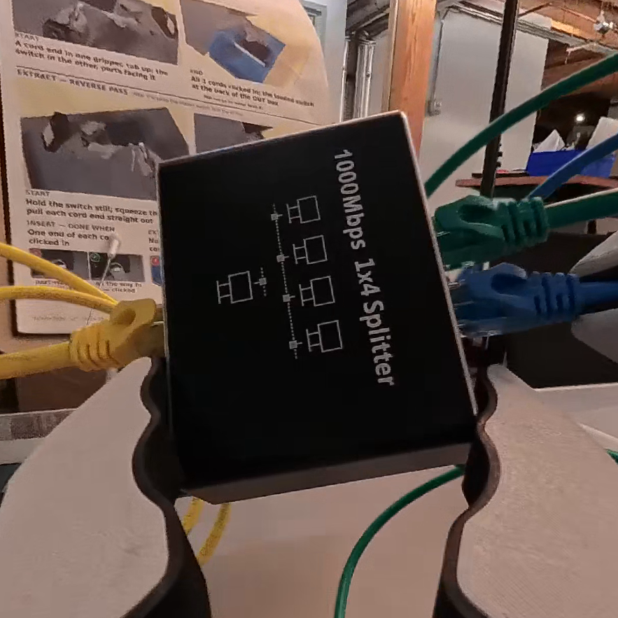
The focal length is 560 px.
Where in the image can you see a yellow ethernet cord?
(106, 339)

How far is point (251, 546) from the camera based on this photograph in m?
0.407

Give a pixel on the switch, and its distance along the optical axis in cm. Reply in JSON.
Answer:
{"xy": [313, 291], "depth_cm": 12.5}

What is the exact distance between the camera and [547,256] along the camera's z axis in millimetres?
1071

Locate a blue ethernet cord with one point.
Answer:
[520,302]

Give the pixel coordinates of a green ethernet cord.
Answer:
(491,222)

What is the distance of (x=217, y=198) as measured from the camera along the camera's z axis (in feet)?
0.458

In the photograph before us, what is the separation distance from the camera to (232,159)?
144 millimetres
